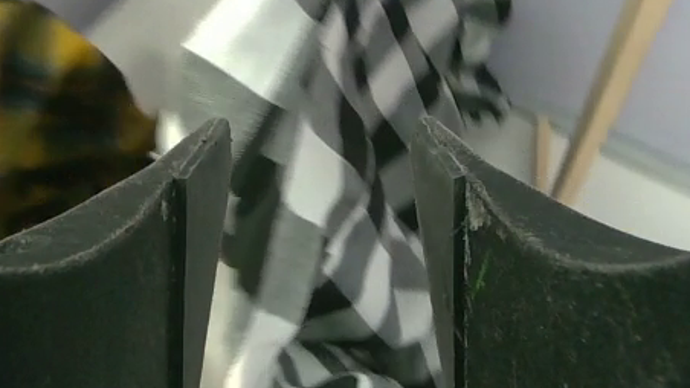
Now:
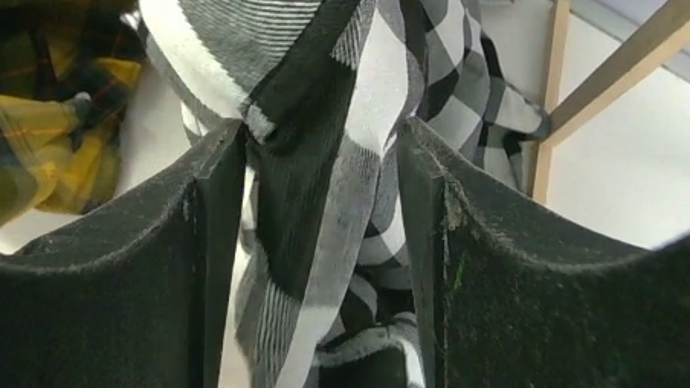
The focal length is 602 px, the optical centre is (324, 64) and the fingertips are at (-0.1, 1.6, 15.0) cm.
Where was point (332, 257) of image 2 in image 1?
[284, 286]
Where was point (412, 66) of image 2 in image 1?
[348, 169]
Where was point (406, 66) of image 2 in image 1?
[340, 169]
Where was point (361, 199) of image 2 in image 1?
[305, 253]
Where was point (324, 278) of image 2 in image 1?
[277, 298]
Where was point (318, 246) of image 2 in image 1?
[270, 276]
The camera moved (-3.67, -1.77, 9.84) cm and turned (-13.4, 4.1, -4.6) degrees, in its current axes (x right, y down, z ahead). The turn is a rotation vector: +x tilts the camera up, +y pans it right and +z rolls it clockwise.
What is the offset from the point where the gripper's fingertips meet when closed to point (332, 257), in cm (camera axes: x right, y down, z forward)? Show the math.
Same point in image 1: (284, 286)
Lens distortion: small
Without the rotation = (284, 286) rotated by (13.4, -4.1, 4.6) degrees = (232, 132)
Parallax in y = 132 - 257 = -125 px
Pixels from centre = 132 - 64 = 68 px
Depth = (focal length · move down - pixels from centre · move ahead) / parallax = (602 · (-1.77) - 68 · 9.84) / (-125) = (-1065.54 - 669.12) / (-125) = -1734.66 / (-125) = 13.9 cm
Right of the camera = (x - centre x) · depth / focal length = (332 - 324) · 13.9 / 602 = 0.2 cm
Down from the camera = (y - centre y) · depth / focal length = (257 - 64) · 13.9 / 602 = 4.5 cm
Offset = (right, down, depth) - fingertips = (0.2, 4.5, 13.9) - (-0.1, 1.6, 15.0) = (0.3, 2.9, -1.1) cm
If I closed now, would that point be between the fingertips? maybe
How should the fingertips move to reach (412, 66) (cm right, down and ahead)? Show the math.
Same point in image 1: (348, 169)
Lens distortion: small
Without the rotation = (348, 169) rotated by (13.4, -4.1, 4.6) degrees = (302, 27)
Parallax in x = 302 - 412 = -110 px
Pixels from centre = 302 - 324 = -22 px
Depth = (focal length · move right - pixels from centre · move ahead) / parallax = (602 · (-3.67) - (-22) · 9.84) / (-110) = (-2209.34 - (-216.48)) / (-110) = -1992.86 / (-110) = 18.1 cm
Right of the camera = (x - centre x) · depth / focal length = (412 - 324) · 18.1 / 602 = 2.6 cm
Down from the camera = (y - centre y) · depth / focal length = (66 - 64) · 18.1 / 602 = 0.1 cm
Offset = (right, down, depth) - fingertips = (2.6, 0.1, 18.1) - (-0.1, 1.6, 15.0) = (2.7, -1.5, 3.1) cm
If I closed now, would that point be between the fingertips? no
